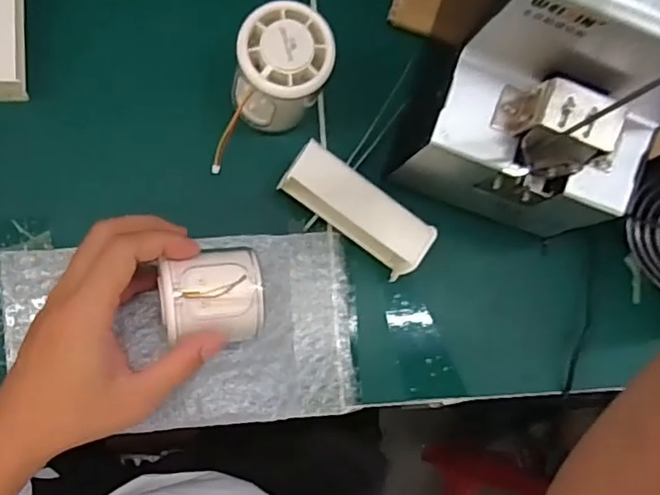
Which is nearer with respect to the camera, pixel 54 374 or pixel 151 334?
pixel 54 374

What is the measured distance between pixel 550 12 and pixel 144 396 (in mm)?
275

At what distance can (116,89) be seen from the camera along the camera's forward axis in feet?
1.37

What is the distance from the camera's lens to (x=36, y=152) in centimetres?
38.5

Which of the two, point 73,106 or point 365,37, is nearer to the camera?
point 73,106

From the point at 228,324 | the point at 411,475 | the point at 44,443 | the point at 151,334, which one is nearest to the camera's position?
the point at 44,443

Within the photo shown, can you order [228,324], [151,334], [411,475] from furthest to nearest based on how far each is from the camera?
1. [411,475]
2. [151,334]
3. [228,324]

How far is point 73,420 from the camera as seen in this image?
29.3cm

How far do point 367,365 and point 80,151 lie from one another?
0.24 m

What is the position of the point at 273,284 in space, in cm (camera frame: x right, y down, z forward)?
(-4.0, 2.6, 40.2)

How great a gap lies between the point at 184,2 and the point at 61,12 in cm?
8.4

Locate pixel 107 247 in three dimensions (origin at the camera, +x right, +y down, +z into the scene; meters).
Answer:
(-0.120, 0.000, 0.308)

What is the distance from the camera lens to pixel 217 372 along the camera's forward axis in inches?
14.96

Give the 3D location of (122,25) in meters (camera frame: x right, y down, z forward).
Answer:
(-0.145, -0.149, 0.424)

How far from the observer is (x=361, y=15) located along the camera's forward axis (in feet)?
1.51

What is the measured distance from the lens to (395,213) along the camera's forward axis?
40.6 centimetres

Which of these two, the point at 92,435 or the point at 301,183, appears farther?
the point at 301,183

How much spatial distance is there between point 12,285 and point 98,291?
0.10m

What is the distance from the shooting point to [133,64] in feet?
1.39

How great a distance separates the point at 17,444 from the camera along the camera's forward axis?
281mm

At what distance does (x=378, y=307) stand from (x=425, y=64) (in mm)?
167

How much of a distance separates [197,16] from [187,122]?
74 mm

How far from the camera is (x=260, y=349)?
1.282 ft
